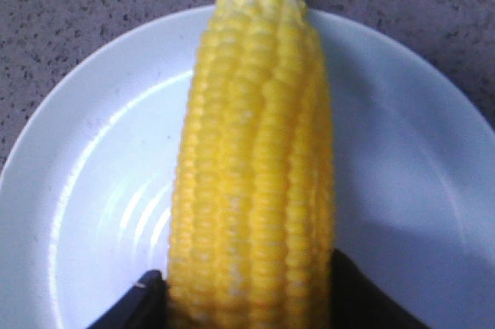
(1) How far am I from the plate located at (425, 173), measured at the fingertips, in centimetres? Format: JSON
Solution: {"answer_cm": 7.1}
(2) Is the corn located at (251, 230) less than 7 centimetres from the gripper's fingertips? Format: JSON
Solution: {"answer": true}
